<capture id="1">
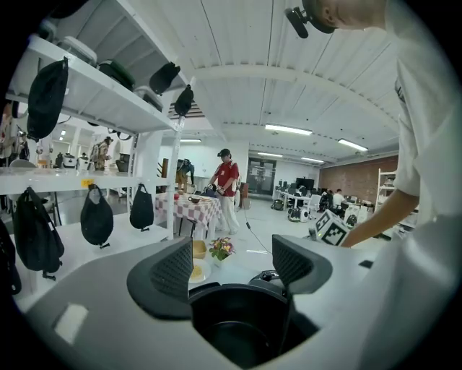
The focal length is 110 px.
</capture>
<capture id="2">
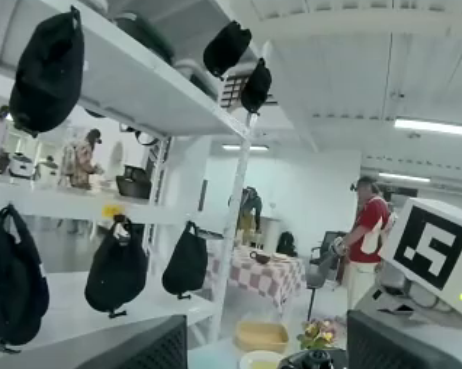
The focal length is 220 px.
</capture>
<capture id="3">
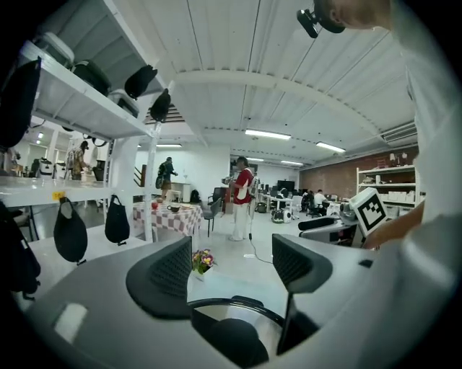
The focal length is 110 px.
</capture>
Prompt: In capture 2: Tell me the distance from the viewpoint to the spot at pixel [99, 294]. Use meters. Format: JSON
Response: {"value_m": 0.48}

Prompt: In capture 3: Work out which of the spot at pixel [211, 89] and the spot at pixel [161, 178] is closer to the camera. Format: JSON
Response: {"value": "spot at pixel [211, 89]"}

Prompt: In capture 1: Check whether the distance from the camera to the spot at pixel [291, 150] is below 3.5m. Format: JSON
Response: {"value": false}

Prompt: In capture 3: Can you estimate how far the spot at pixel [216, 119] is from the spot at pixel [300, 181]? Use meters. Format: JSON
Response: {"value_m": 4.86}

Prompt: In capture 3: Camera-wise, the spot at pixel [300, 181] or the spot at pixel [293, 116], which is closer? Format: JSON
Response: {"value": "spot at pixel [293, 116]"}

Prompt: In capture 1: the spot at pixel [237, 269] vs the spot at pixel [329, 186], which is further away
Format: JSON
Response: {"value": "spot at pixel [329, 186]"}

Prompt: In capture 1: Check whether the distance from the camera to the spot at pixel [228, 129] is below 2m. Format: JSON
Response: {"value": false}

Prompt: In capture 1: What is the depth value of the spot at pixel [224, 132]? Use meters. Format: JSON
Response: {"value_m": 4.00}

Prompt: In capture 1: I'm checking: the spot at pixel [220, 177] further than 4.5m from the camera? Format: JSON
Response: {"value": false}

